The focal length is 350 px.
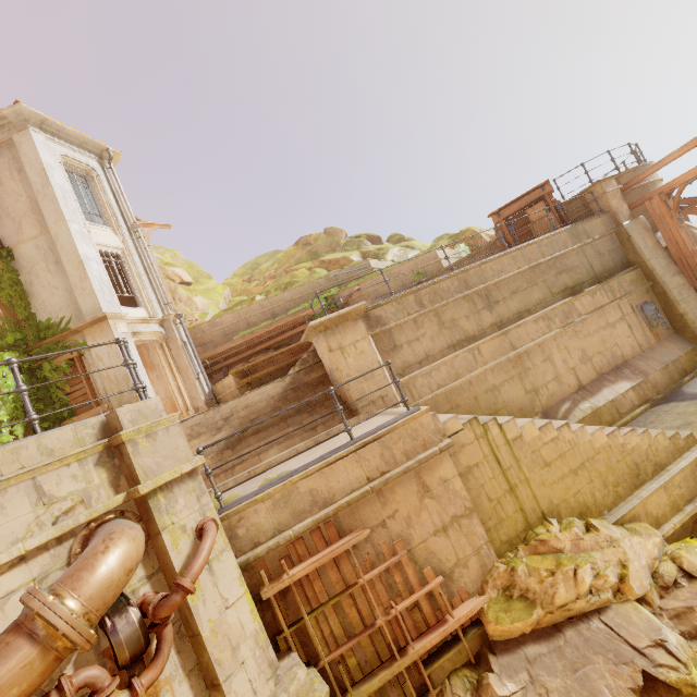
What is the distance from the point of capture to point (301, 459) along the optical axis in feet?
22.3

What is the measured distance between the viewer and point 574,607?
5426 mm

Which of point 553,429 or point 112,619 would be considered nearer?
point 112,619

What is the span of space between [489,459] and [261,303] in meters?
14.7

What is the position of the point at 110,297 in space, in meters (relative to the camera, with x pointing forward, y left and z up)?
(13.08, 8.93, 1.90)

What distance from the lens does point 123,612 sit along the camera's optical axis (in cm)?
357

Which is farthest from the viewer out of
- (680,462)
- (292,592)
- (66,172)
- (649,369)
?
(66,172)

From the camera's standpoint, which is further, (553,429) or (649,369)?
(649,369)

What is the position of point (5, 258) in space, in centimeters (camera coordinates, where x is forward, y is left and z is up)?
(1263, 1242, 326)

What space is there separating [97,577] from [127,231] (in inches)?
631

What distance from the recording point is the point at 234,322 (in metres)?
17.9

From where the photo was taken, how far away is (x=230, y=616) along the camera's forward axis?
4.29 m

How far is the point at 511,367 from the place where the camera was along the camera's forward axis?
9844mm

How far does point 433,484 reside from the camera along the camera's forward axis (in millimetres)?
5918

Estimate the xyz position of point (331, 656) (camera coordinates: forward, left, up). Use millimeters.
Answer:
(4969, 241, -4386)

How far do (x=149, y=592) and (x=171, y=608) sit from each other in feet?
2.13

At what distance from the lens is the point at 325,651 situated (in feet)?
16.6

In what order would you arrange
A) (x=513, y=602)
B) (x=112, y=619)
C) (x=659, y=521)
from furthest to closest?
(x=659, y=521) → (x=513, y=602) → (x=112, y=619)

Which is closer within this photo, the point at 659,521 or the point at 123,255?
the point at 659,521

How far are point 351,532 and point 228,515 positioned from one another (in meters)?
1.89

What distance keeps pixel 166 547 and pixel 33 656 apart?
1.47 m

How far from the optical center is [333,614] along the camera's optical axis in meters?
5.18

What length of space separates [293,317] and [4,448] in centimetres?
1277
